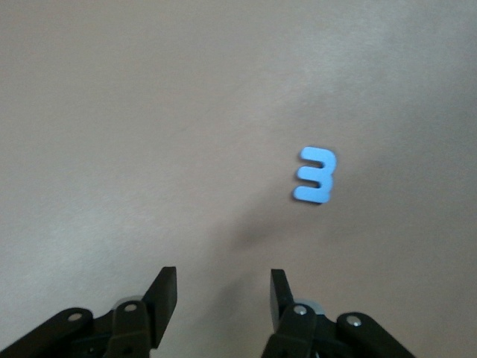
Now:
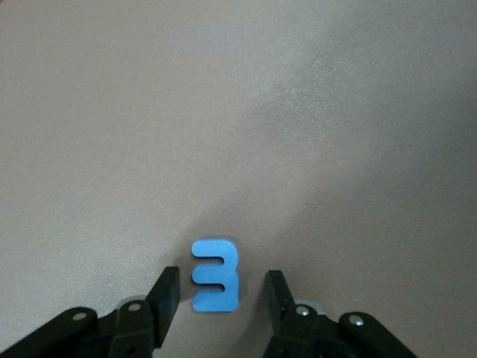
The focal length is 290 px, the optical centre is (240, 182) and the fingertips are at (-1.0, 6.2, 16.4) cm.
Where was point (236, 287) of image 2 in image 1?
[330, 187]
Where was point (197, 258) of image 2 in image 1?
[303, 160]
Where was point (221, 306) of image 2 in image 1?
[315, 197]
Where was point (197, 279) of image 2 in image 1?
[301, 175]
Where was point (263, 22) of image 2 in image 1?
out of view
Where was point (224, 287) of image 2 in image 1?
[319, 185]
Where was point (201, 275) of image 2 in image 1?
[304, 173]
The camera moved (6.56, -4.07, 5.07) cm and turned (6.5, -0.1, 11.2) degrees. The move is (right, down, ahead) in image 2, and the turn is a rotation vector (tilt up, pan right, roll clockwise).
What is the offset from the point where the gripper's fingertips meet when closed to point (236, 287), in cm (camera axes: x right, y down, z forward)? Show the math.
Match in image 1: (330, 187)
Lens distortion: small
With the camera's turn undone = (330, 187) rotated by (-6.5, 0.1, -11.2) degrees = (333, 202)
Shift in x = 333 − 236 = 97 px
Pixels from centre = 333 − 240 = 93 px
Depth = (focal length × move right − pixels from centre × move ahead) ÷ shift = (290 × 6.56 − 93 × 5.07) ÷ 97 = (1902.4 − 471.51) ÷ 97 = 1430.89 ÷ 97 = 14.8 cm
Right of the camera = (x − centre x) × depth ÷ focal length = (236 − 240) × 14.8 ÷ 290 = -0.2 cm
Down from the camera = (y − centre y) × depth ÷ focal length = (287 − 182) × 14.8 ÷ 290 = 5.4 cm
Offset = (right, down, depth) − fingertips = (-0.2, 5.4, 14.8) − (-1.0, 6.2, 16.4) = (0.8, -0.8, -1.6) cm
Between the fingers? yes
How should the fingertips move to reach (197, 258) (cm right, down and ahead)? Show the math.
Match in image 1: (303, 160)
Lens distortion: small
With the camera's turn undone = (303, 160) rotated by (-6.5, 0.1, -11.2) degrees = (301, 181)
Shift in x = 301 − 197 = 104 px
Pixels from centre = 301 − 240 = 61 px
Depth = (focal length × move right − pixels from centre × move ahead) ÷ shift = (290 × 6.56 − 61 × 5.07) ÷ 104 = (1902.4 − 309.27) ÷ 104 = 1593.13 ÷ 104 = 15.3 cm
Right of the camera = (x − centre x) × depth ÷ focal length = (197 − 240) × 15.3 ÷ 290 = -2.3 cm
Down from the camera = (y − centre y) × depth ÷ focal length = (258 − 182) × 15.3 ÷ 290 = 4.0 cm
Offset = (right, down, depth) − fingertips = (-2.3, 4.0, 15.3) − (-1.0, 6.2, 16.4) = (-1.3, -2.2, -1.1) cm
Between the fingers? no
